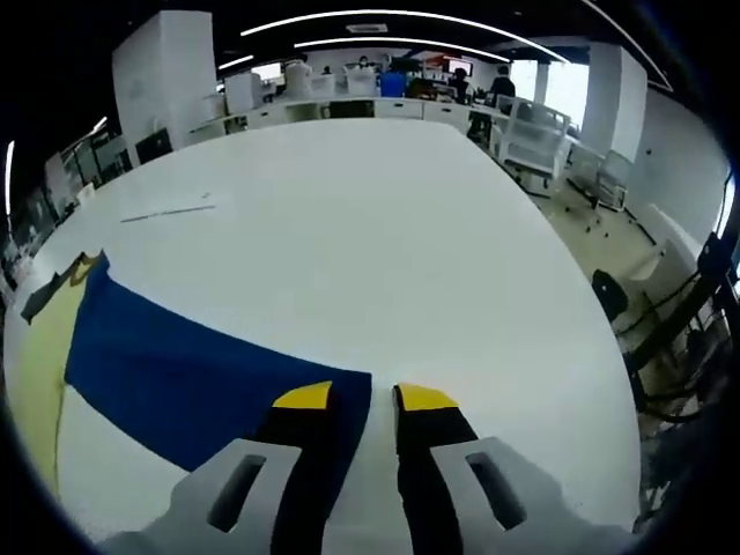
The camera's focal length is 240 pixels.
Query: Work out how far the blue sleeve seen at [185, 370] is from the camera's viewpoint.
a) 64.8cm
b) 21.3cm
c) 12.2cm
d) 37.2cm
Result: c)
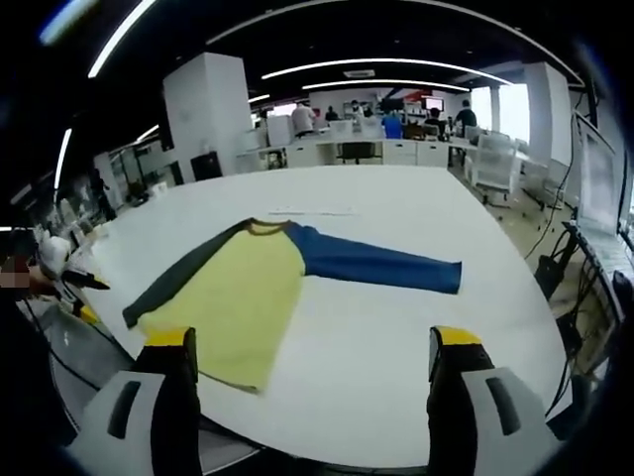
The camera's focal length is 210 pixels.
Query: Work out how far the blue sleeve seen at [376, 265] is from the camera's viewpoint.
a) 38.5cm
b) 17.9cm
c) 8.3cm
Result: a)
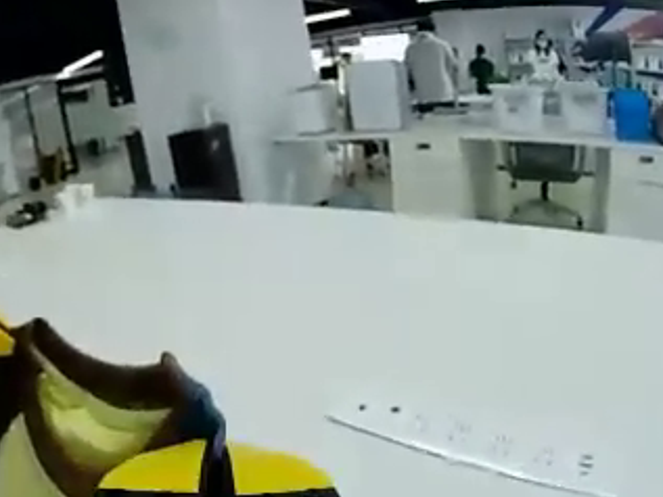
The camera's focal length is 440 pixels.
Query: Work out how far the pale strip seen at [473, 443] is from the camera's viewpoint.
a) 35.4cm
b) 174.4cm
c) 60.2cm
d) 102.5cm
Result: a)
